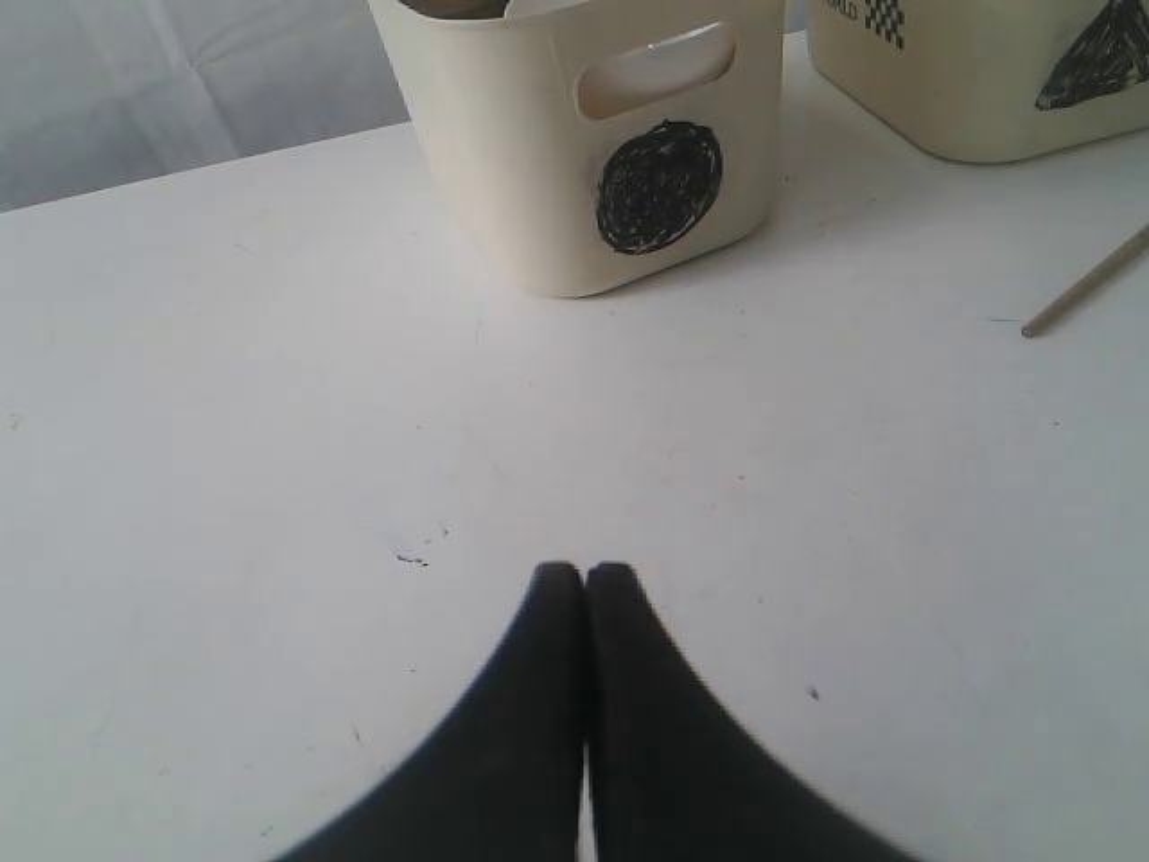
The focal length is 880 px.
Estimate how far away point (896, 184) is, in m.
0.504
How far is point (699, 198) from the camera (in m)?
0.446
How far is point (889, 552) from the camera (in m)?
0.308
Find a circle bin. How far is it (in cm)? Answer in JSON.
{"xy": [587, 184], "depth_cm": 41.5}
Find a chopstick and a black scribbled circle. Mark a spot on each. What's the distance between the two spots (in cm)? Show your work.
Chopstick: at (1099, 277), depth ≈ 40.8 cm
Black scribbled circle: at (659, 184), depth ≈ 43.0 cm
Gap across the image ≈ 20.4 cm
Depth gap = 43.0 - 40.8 = 2.2 cm
Straight-line distance = √(gap across the image² + depth gap²) = √(20.4² + 2.2²) = 20.5 cm
